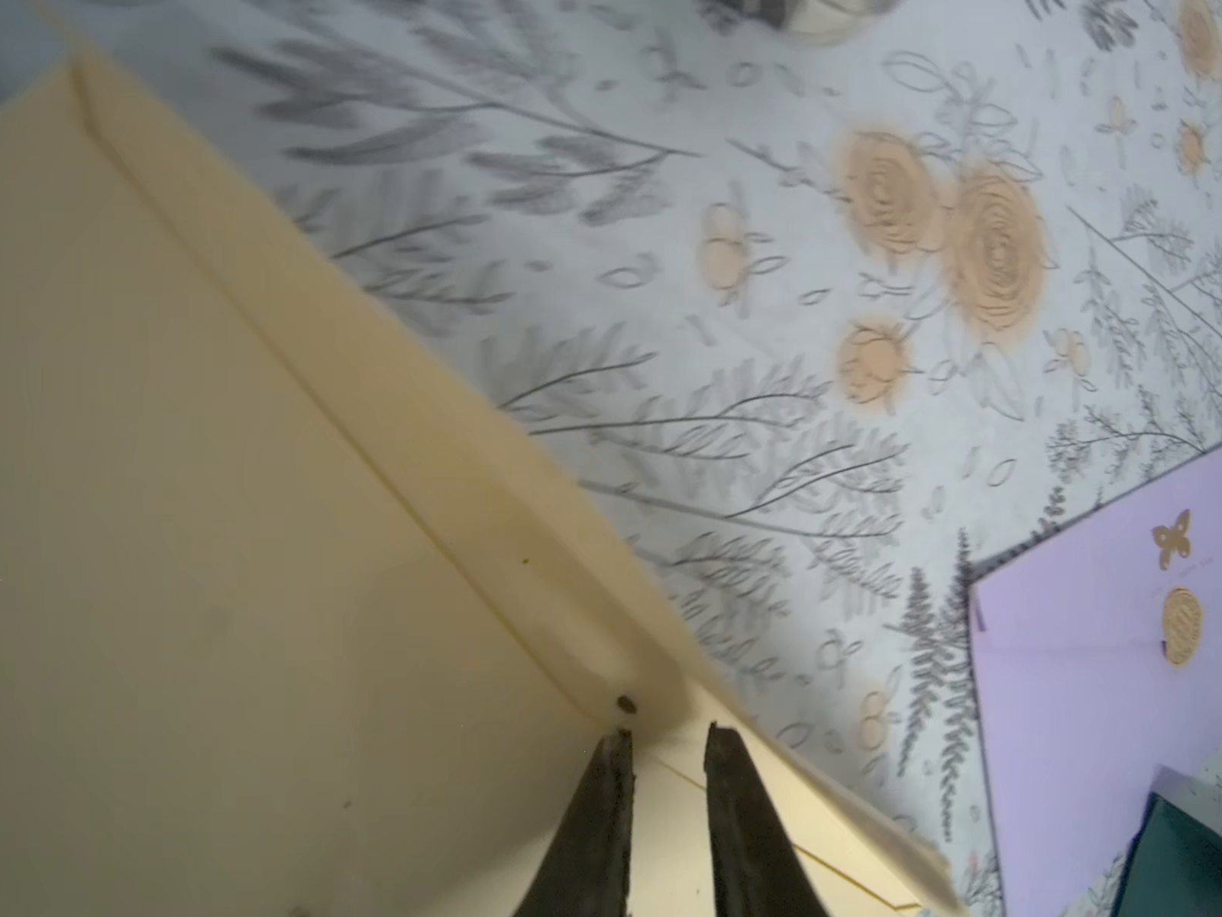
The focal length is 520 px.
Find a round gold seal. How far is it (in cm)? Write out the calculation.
Pixel: (1183, 606)
Edges: (1179, 666), (1185, 588)
Size in pixels = sqrt((1185 - 1179)^2 + (666 - 588)^2) = 78 px
Real size: about 2.7 cm
Distance = focal length * real size / size in pixels = 520 * 2.7 / 78 = 18.0 cm
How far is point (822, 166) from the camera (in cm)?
11.6
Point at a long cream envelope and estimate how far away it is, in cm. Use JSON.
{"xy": [292, 628], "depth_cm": 7.4}
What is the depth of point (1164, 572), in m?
0.18
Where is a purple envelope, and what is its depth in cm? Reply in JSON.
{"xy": [1097, 714], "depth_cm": 16.5}
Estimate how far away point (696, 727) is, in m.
0.10
